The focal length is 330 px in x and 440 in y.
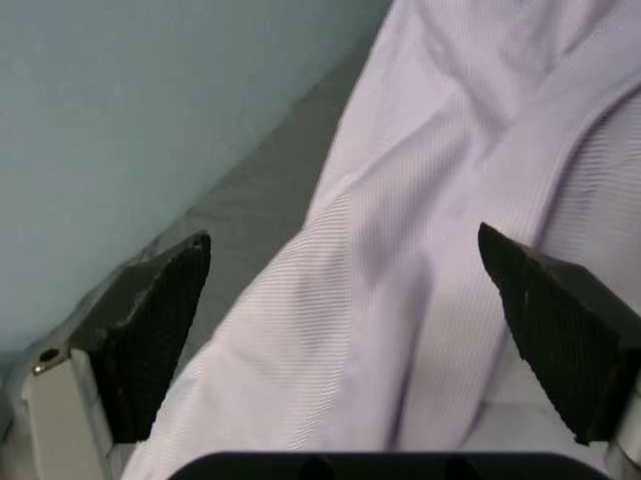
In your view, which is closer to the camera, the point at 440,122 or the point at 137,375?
the point at 137,375

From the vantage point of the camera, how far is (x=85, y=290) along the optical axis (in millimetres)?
778

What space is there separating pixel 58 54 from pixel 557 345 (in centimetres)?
54.2

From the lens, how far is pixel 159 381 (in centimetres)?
9.1

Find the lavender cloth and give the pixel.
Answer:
(430, 241)

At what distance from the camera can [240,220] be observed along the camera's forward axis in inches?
18.52

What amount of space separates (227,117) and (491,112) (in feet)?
1.319

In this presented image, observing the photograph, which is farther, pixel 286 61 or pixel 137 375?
pixel 286 61

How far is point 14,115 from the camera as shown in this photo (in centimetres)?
45.1

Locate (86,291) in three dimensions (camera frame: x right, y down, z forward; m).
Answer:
(-0.572, 0.094, 0.783)

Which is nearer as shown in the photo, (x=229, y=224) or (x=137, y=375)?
(x=137, y=375)

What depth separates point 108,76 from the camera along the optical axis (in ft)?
1.416

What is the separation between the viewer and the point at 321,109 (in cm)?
45.7

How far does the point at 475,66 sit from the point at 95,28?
1.401 feet

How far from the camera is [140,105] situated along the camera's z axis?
1.542 feet

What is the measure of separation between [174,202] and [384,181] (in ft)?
1.680

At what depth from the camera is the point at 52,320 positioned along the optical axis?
33.93 inches

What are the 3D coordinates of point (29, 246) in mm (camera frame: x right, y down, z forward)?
(-590, 9, 647)
